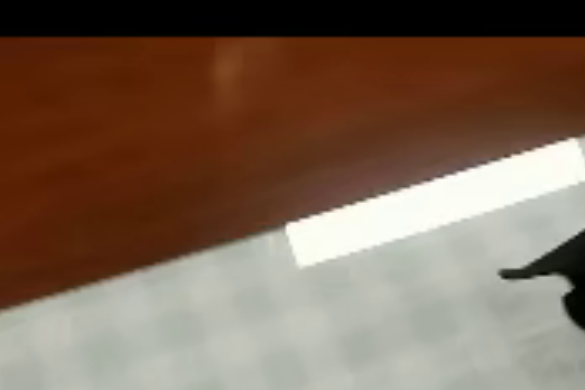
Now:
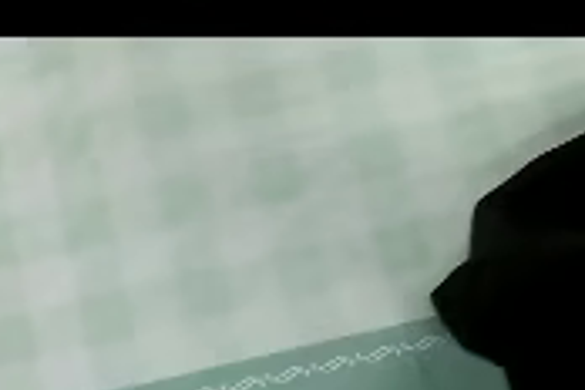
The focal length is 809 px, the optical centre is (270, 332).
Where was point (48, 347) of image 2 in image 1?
out of view
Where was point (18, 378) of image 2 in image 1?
out of view
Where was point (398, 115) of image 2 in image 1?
out of view
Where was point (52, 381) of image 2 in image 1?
out of view
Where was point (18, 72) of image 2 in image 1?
out of view
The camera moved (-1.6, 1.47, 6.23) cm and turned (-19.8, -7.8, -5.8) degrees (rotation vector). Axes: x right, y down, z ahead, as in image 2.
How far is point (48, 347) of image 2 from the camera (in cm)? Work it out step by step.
In image 1: out of view, so can't triangulate
Depth by eye ≈ 62.4 cm
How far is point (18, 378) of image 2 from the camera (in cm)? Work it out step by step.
In image 1: out of view, so can't triangulate
Depth by eye ≈ 62.3 cm
